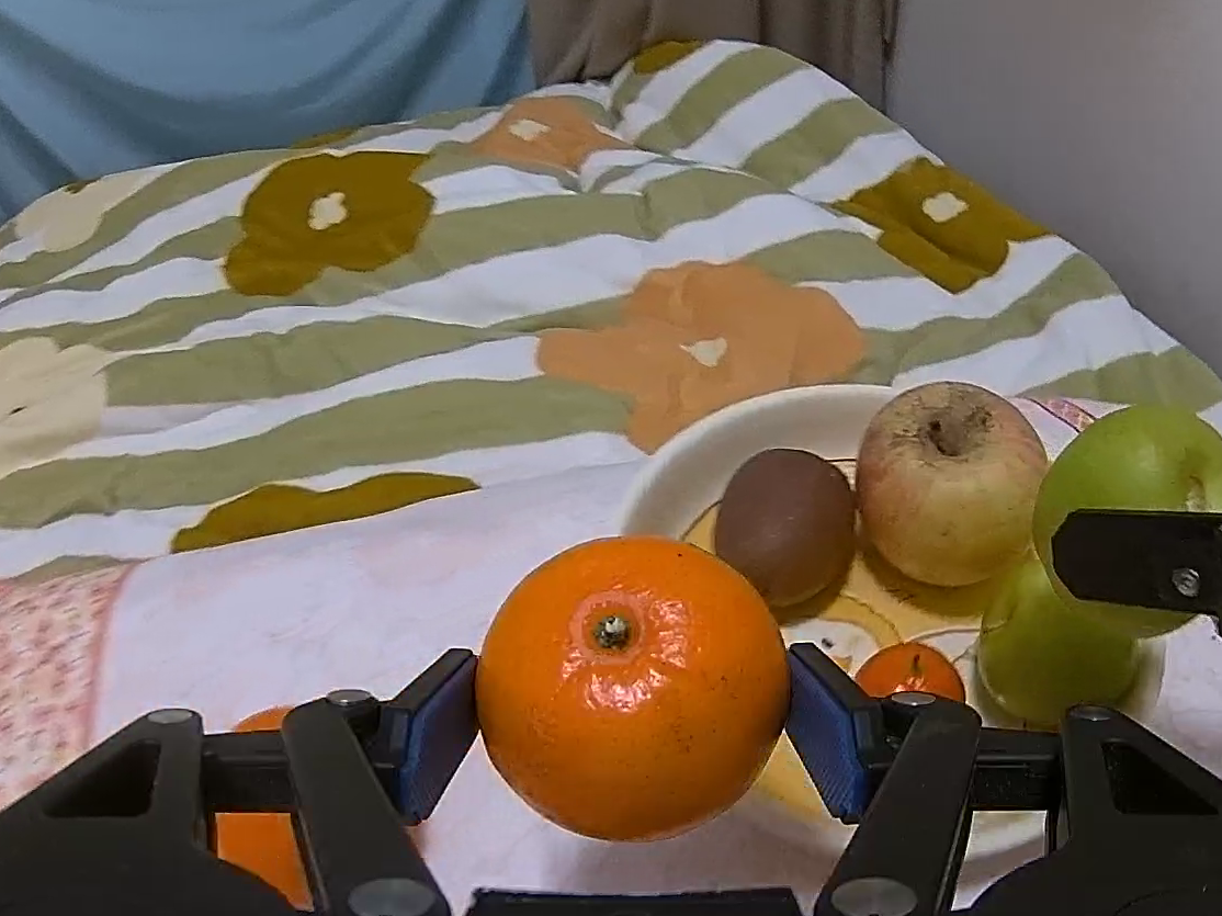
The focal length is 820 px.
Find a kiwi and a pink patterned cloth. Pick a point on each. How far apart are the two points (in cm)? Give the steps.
Kiwi: pixel (784, 524), depth ~ 27.9 cm
Pink patterned cloth: pixel (263, 618), depth ~ 30.2 cm
Difference in the image plane ~ 20.4 cm
Depth difference = 30.2 - 27.9 = 2.3 cm
Straight-line distance = sqrt(difference in the image plane**2 + depth difference**2) = sqrt(20.4**2 + 2.3**2) = 20.5 cm
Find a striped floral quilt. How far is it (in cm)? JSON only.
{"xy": [428, 311], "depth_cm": 76.0}
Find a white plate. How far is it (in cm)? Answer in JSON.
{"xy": [680, 453], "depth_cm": 31.2}
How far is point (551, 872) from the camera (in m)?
0.23
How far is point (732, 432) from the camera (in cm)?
32.3
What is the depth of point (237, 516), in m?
0.60
